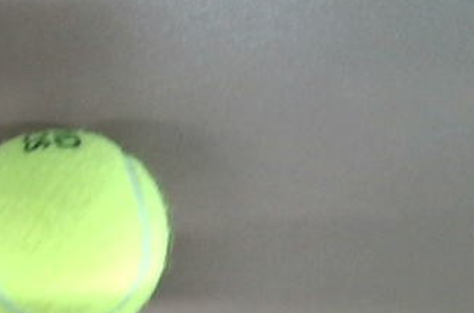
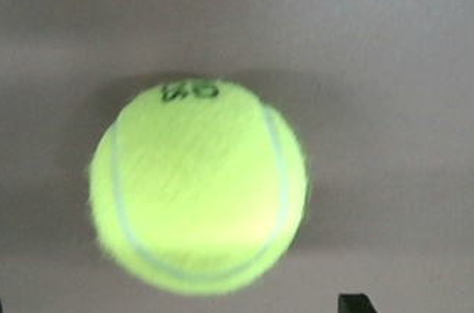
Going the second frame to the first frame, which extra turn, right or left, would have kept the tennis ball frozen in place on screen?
left

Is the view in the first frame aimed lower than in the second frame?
no

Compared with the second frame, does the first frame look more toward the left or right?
right

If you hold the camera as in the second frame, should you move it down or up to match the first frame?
up

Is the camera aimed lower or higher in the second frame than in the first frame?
lower

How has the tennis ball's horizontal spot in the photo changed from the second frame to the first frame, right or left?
left

